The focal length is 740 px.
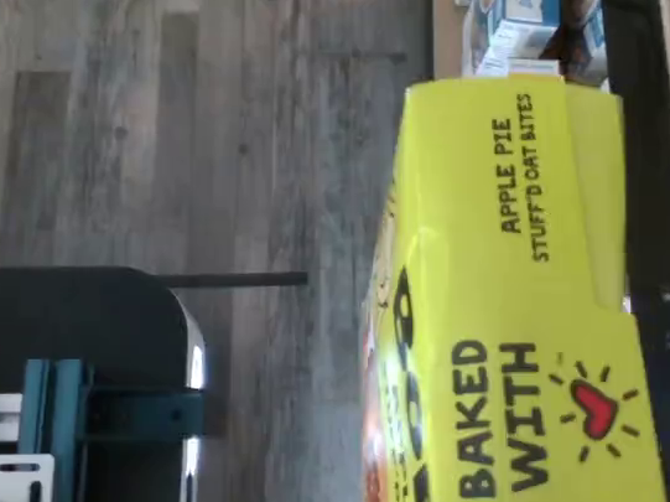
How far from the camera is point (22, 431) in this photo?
577 mm

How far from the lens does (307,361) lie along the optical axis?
0.988m

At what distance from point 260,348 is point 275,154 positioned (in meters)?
0.283

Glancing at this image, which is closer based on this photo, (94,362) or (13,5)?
(94,362)

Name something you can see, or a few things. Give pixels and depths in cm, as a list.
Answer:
- wood floor [161, 140]: 108.2 cm
- dark mount [160, 413]: 62.1 cm

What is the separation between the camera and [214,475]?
943 mm

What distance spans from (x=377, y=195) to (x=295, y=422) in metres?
0.335

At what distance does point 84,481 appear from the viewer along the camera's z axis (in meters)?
0.603

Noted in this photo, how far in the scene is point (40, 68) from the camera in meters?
1.116

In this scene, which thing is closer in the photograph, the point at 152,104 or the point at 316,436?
the point at 316,436

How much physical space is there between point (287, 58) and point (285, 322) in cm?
40.1

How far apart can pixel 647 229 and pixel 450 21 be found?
0.791 meters

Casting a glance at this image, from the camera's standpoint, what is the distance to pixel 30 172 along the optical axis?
3.496 feet

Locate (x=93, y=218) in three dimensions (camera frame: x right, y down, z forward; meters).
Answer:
(-0.335, -0.044, 1.045)

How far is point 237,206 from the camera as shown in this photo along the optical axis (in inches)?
41.44

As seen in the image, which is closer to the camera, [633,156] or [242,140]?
[633,156]

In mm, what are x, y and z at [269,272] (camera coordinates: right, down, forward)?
(-90, 29, 1025)

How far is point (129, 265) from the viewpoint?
3.363ft
